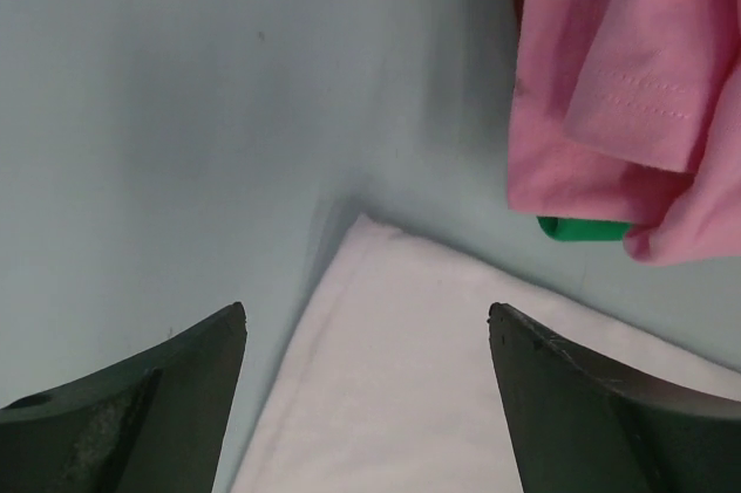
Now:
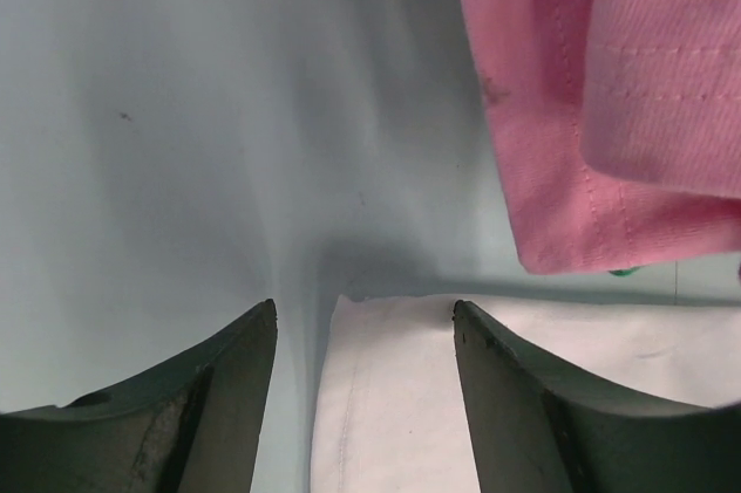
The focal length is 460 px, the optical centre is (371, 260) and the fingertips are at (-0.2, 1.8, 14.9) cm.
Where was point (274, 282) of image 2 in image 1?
[310, 203]
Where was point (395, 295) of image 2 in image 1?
[399, 227]
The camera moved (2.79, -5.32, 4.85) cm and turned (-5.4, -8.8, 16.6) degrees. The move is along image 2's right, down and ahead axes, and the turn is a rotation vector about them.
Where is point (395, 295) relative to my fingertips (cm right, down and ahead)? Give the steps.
In image 1: (399, 227)
Lens distortion: small
Corrected for the turn = (399, 227) rotated by (5.4, 8.8, -16.6) degrees = (454, 165)
Parallax in y = 165 - 295 = -130 px
Pixels from centre = 165 - 260 = -95 px
Depth = (focal length * move down - pixels from centre * move ahead) / parallax = (460 * (-5.32) - (-95) * 4.85) / (-130) = (-2447.2 - (-460.75)) / (-130) = -1986.45 / (-130) = 15.3 cm
Right of the camera = (x - centre x) * depth / focal length = (395 - 371) * 15.3 / 460 = 0.8 cm
Down from the camera = (y - centre y) * depth / focal length = (295 - 260) * 15.3 / 460 = 1.2 cm
From the fingertips = (right, down, depth) - fingertips = (0.8, 1.2, 15.3) - (-0.2, 1.8, 14.9) = (1.0, -0.6, 0.4) cm
Between the fingers? maybe
